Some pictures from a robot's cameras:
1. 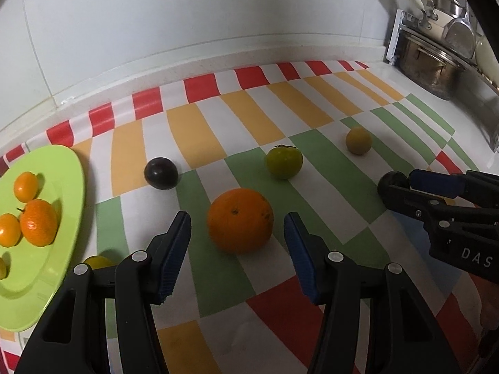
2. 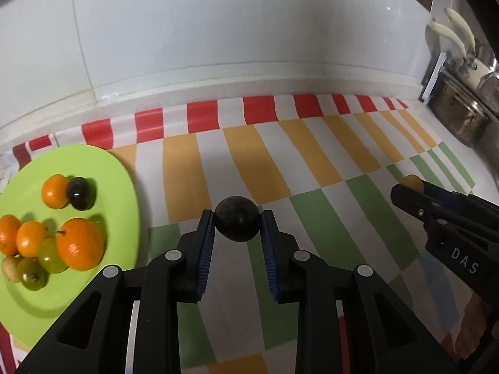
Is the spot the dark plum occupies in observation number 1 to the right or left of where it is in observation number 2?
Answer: Left
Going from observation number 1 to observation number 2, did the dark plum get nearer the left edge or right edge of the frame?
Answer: Right edge
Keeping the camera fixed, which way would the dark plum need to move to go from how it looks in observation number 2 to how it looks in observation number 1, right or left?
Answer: Left
